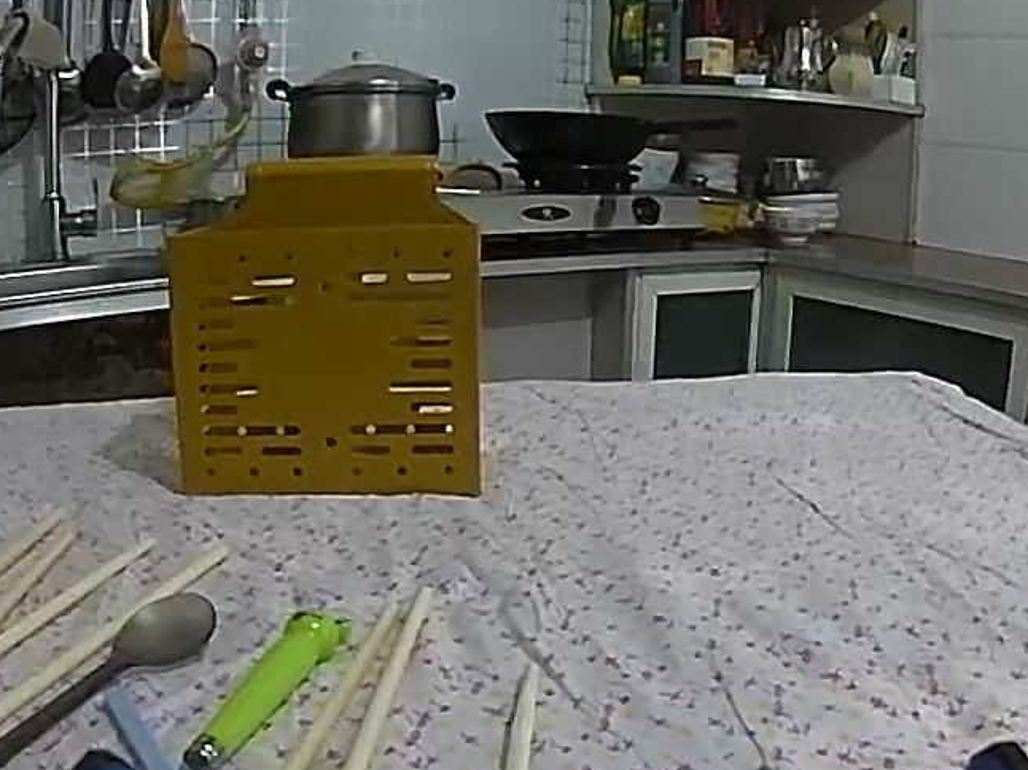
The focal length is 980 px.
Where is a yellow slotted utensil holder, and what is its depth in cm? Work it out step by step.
Position in the image: (325, 355)
Edges: (171, 328), (480, 326)
Apparent span = sqrt((480 - 171)**2 + (328 - 326)**2) = 309 px
Real span ~ 15.1 cm
Depth = focal length * real span / apparent span = 980 * 15.1 / 309 = 47.9 cm
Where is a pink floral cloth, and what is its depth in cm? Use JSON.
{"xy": [942, 630], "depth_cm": 33.7}
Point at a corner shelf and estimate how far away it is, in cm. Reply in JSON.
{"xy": [751, 26], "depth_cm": 202.3}
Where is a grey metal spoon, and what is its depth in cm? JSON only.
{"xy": [35, 718], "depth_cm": 26.7}
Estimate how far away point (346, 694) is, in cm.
29.2
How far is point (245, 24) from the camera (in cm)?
157.7
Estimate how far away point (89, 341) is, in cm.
113.4
